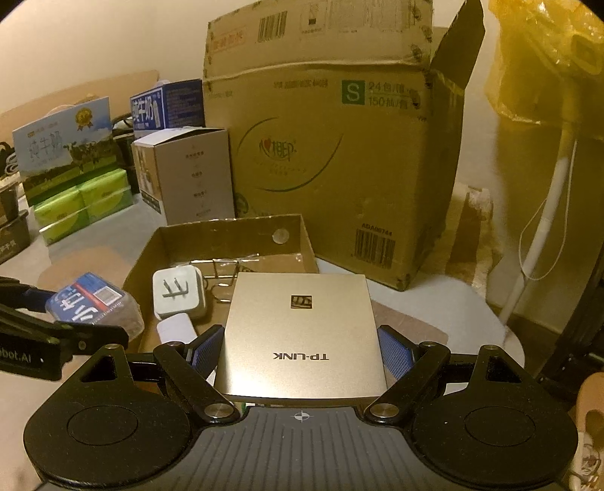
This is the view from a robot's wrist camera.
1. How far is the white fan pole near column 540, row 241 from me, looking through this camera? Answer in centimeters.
approximately 52.5 cm
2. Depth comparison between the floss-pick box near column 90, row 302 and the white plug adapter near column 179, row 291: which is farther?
the white plug adapter
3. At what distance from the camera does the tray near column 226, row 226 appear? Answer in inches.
approximately 15.2 in
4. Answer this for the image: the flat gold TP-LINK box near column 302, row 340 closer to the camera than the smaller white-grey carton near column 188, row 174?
yes
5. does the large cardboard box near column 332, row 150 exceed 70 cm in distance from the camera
no
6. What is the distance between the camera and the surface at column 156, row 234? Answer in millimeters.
approximately 357 mm
